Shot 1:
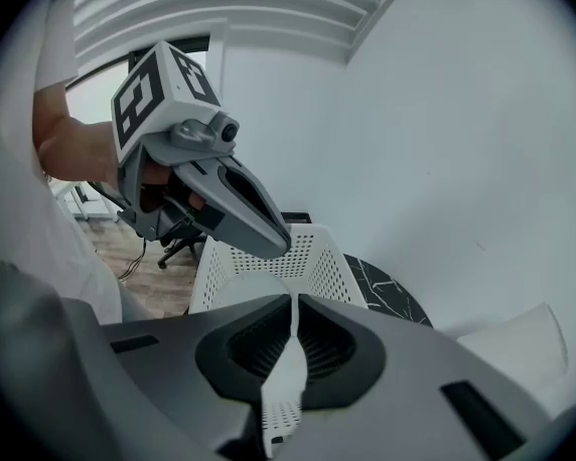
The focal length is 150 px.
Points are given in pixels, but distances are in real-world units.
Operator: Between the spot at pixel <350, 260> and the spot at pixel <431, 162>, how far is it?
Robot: 464 mm
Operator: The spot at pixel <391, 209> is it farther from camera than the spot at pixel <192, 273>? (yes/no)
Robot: No
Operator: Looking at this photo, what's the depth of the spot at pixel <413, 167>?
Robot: 436 mm
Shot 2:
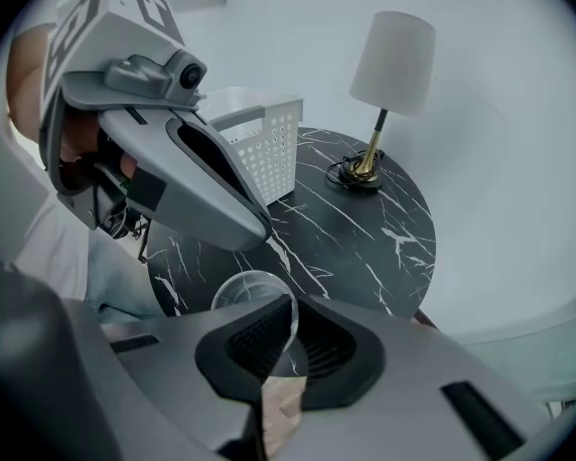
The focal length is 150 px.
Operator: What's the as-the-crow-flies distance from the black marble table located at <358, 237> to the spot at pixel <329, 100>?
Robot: 602 mm
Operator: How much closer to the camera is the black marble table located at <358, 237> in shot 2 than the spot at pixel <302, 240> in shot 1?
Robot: 57 mm
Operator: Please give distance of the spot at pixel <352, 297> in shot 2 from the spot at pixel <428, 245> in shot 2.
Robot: 228 mm
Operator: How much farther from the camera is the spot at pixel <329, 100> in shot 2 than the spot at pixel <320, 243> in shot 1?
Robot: 143 mm
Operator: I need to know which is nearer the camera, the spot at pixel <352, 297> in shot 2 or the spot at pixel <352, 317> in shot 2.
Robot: The spot at pixel <352, 317> in shot 2
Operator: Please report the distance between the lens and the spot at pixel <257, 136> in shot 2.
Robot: 205 mm
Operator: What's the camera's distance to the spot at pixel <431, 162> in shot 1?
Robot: 364 mm
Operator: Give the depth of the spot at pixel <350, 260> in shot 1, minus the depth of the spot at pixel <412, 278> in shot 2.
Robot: 309 mm
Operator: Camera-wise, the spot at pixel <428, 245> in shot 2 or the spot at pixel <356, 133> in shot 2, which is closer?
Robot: The spot at pixel <428, 245> in shot 2
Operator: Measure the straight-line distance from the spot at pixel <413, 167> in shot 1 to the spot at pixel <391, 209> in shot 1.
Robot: 191 mm
